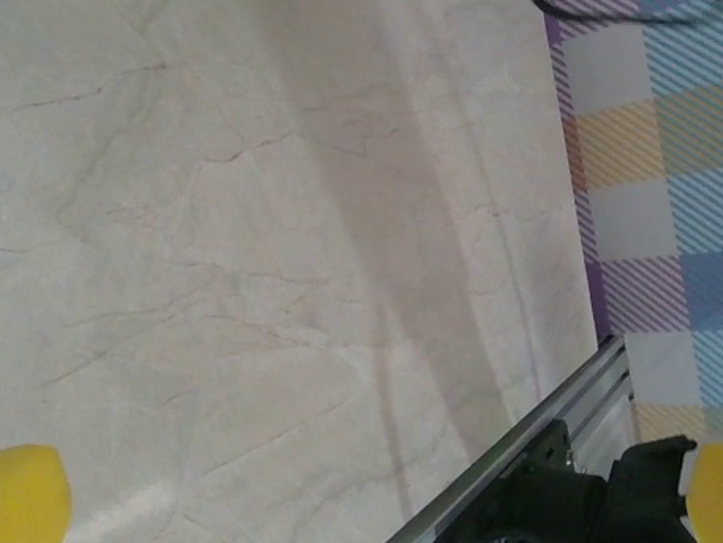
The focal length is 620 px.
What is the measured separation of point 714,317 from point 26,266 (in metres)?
0.676

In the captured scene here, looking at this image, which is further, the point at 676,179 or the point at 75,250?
the point at 676,179

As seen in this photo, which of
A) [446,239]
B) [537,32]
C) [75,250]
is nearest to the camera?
[75,250]

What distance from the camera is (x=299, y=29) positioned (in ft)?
1.153

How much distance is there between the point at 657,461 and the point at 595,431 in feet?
0.745

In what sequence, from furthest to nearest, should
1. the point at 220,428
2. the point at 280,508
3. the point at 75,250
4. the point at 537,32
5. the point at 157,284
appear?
1. the point at 537,32
2. the point at 280,508
3. the point at 220,428
4. the point at 157,284
5. the point at 75,250

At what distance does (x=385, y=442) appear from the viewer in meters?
0.383

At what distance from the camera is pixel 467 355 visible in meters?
0.465

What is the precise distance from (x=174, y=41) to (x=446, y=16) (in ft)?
0.874

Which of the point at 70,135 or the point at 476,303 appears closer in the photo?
the point at 70,135

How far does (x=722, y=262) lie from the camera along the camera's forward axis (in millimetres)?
655

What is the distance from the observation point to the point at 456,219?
468 mm

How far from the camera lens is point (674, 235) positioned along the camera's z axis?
678mm

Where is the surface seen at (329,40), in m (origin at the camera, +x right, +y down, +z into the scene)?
(-0.019, -0.141, 0.372)

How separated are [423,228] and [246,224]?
15.7 centimetres

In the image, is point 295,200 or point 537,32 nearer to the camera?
point 295,200

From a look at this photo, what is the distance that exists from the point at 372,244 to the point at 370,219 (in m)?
0.016

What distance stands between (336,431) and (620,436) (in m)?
0.476

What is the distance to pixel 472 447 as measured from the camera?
0.459 m

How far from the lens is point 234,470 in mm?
297

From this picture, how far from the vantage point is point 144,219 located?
27.0 cm

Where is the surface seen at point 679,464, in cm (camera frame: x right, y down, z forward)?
(21.0, 12.7, 40.9)

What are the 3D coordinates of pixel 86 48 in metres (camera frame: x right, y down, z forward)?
(-0.114, -0.093, 0.254)
